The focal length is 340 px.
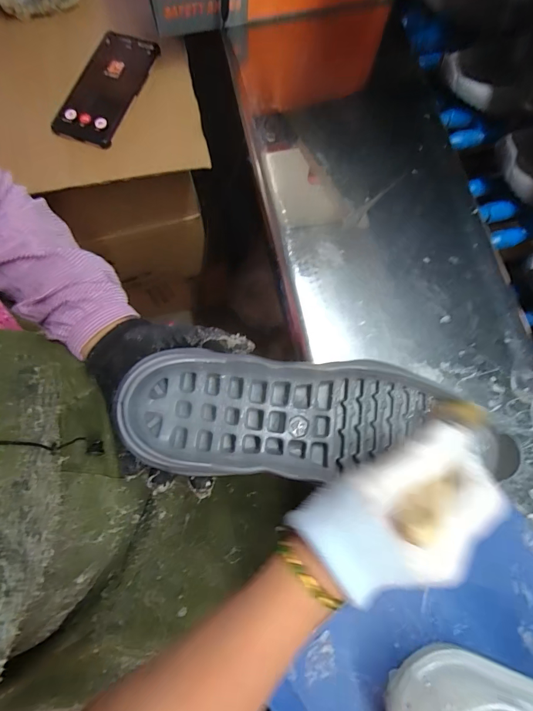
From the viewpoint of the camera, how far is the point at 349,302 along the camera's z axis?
346 millimetres

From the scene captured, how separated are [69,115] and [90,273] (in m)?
0.266

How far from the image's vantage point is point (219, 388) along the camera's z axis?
0.289 meters

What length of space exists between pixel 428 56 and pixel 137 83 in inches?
15.39

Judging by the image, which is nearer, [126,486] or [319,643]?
[319,643]

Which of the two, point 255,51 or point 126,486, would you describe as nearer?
point 126,486

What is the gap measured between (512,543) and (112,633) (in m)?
0.401

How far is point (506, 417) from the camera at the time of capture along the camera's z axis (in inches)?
12.82

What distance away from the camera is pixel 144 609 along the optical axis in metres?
0.367

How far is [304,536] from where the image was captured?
20.8cm

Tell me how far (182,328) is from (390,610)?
291mm

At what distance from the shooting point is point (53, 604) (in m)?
0.290

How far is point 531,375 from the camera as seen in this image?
337mm

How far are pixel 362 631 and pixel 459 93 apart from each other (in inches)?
22.93

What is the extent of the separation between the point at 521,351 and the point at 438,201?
18.1 cm

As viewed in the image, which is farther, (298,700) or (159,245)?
(159,245)

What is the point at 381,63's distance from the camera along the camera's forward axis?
492mm

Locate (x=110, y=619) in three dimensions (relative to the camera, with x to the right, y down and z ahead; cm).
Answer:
(-16.3, 27.7, 36.1)

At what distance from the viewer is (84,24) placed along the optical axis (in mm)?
508

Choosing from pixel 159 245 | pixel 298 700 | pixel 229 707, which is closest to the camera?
pixel 229 707

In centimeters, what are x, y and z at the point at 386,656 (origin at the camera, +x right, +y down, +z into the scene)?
(9.6, 24.0, 27.5)

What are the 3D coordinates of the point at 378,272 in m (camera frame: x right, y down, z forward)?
(0.116, -0.086, 0.355)

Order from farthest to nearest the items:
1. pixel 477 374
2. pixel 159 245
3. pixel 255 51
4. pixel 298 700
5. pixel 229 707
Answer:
1. pixel 159 245
2. pixel 255 51
3. pixel 477 374
4. pixel 298 700
5. pixel 229 707
